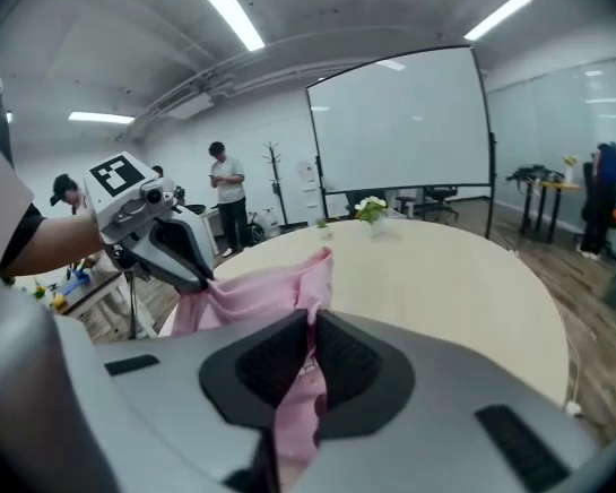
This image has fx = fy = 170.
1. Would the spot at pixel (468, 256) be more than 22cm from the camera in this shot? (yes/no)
yes
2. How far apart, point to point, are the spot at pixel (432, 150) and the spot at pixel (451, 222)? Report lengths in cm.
199.0
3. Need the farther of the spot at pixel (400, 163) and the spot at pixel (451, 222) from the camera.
spot at pixel (451, 222)
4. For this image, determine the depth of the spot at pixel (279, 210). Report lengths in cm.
328.0
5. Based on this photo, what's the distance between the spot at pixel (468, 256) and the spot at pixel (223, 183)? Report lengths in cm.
266.9
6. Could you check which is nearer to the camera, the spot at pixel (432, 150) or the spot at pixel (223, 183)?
spot at pixel (432, 150)
